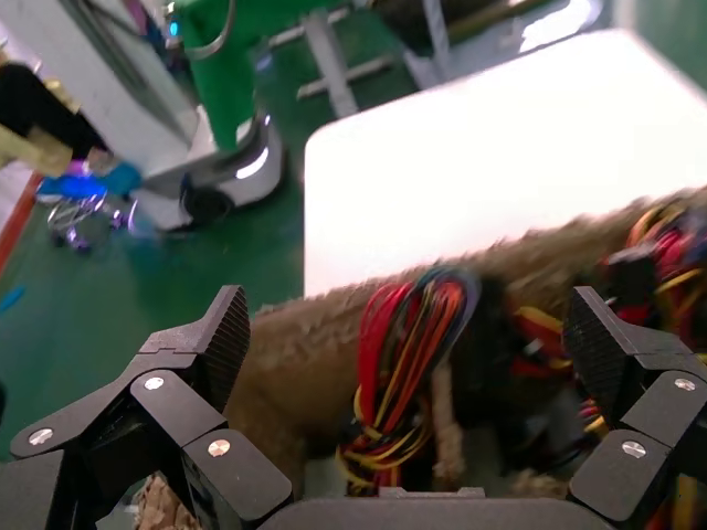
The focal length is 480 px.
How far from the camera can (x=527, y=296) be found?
0.779 ft

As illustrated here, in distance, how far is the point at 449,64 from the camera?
55.96 inches

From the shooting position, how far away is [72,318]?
204.3cm

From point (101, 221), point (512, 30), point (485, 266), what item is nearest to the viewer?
point (485, 266)

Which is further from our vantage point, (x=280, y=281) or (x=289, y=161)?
(x=289, y=161)

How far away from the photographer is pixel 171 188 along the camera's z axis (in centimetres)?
193.9

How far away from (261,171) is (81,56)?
0.678m

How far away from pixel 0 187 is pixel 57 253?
0.513m

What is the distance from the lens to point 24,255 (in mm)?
2523

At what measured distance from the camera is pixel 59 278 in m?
2.278

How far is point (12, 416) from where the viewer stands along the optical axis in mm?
1786

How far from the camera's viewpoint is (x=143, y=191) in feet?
6.467

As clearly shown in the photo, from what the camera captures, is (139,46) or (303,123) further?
(303,123)

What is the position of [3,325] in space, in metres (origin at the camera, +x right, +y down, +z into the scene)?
(-1.555, 0.269, 2.192)

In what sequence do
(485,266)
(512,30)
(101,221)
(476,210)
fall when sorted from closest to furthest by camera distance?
(485,266), (476,210), (512,30), (101,221)

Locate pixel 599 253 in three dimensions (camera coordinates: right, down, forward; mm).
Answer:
(116, -5, 223)

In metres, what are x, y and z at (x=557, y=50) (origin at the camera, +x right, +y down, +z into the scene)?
(0.354, -0.373, 0.820)

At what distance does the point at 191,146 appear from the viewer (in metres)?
1.899

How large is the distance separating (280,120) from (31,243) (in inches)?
57.59

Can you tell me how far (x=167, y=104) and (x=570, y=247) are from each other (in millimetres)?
1885

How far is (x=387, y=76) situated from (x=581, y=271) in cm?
238.3

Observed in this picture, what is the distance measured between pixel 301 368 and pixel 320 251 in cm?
42.0

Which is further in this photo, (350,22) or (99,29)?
(350,22)
